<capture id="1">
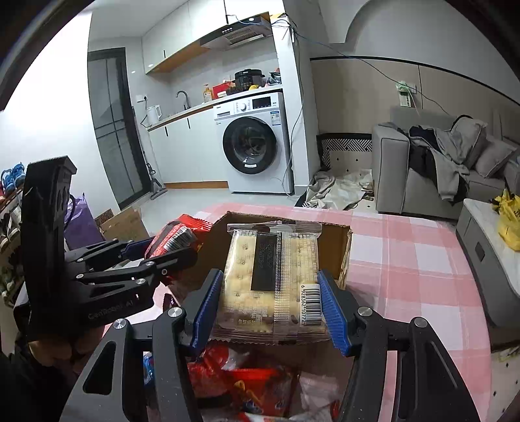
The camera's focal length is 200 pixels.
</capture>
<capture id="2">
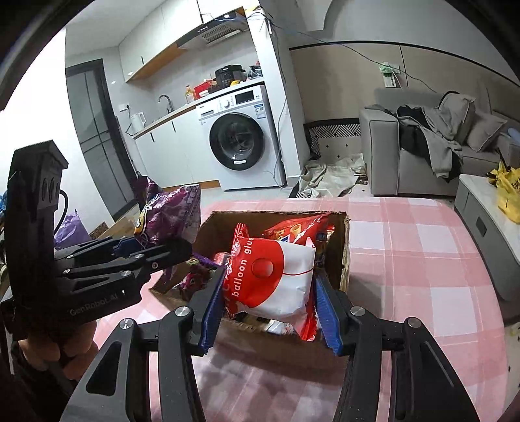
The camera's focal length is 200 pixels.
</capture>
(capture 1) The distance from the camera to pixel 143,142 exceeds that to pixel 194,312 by 218.7 centimetres.
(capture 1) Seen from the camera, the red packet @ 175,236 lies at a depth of 19.8 centimetres.
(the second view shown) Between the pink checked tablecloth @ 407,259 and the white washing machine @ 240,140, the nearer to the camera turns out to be the pink checked tablecloth.
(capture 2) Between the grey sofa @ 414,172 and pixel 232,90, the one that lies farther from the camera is pixel 232,90.
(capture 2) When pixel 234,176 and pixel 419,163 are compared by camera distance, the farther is pixel 234,176.
